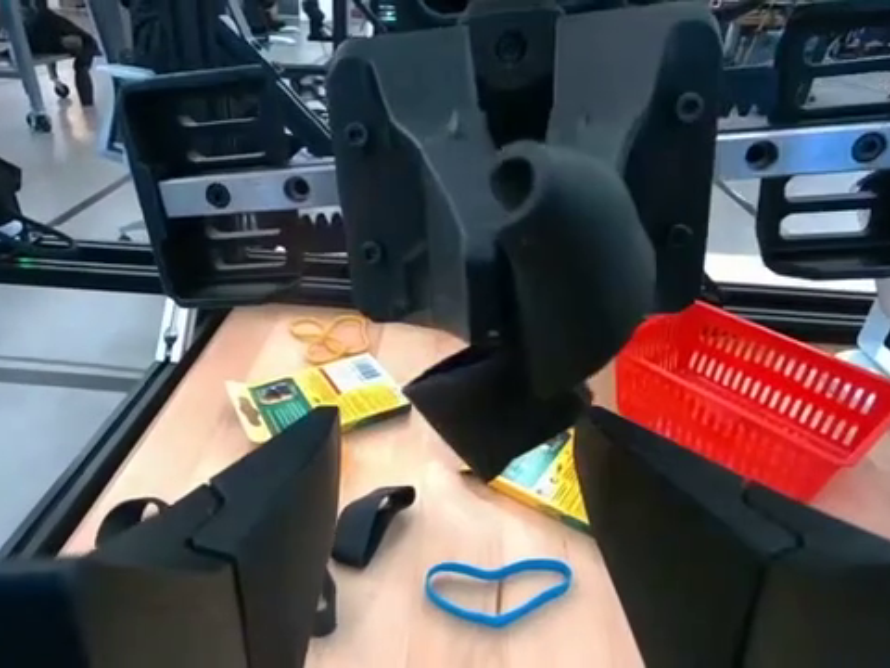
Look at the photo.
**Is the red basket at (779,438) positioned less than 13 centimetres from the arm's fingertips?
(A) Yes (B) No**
B

